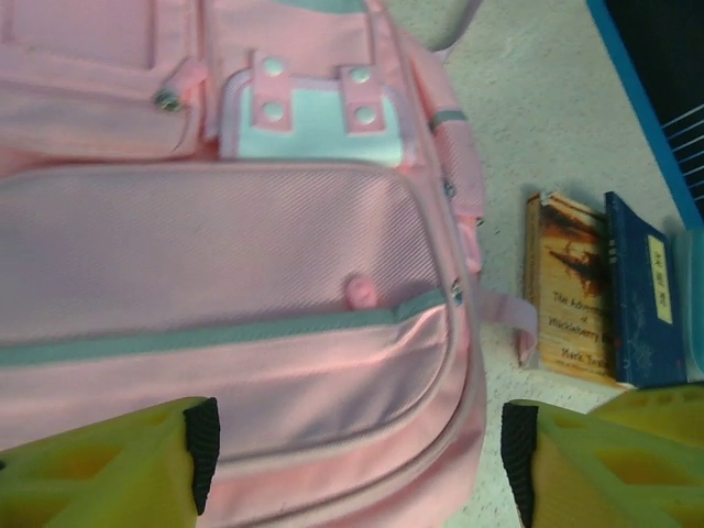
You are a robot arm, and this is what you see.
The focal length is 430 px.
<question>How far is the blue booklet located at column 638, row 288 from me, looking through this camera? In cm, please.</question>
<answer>About 40.2 centimetres.</answer>
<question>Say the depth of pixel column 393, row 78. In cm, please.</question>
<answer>About 30.8 centimetres.</answer>
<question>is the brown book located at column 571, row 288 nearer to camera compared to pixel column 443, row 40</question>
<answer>Yes.</answer>
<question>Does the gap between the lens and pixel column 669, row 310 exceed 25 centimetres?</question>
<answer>Yes.</answer>
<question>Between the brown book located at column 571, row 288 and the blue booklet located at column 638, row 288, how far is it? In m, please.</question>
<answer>About 0.073 metres.</answer>
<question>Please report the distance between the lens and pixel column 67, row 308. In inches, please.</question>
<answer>About 7.4 inches.</answer>
